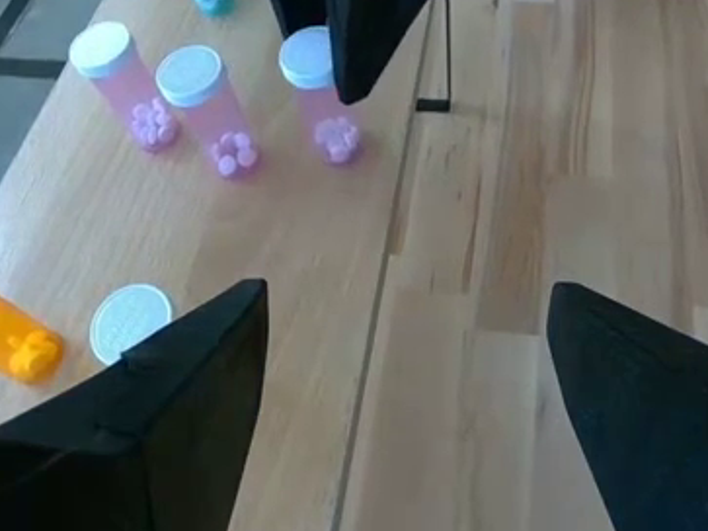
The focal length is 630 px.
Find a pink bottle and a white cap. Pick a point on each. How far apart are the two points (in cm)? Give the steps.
Pink bottle: pixel (106, 59), depth ~ 26.1 cm
White cap: pixel (135, 311), depth ~ 19.2 cm
Difference across the image ~ 9.9 cm
Depth difference = 26.1 - 19.2 = 6.9 cm
Distance = sqrt(difference across the image**2 + depth difference**2) = sqrt(9.9**2 + 6.9**2) = 12.1 cm
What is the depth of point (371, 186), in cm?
27.6
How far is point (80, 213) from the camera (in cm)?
29.2
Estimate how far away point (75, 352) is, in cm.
25.5
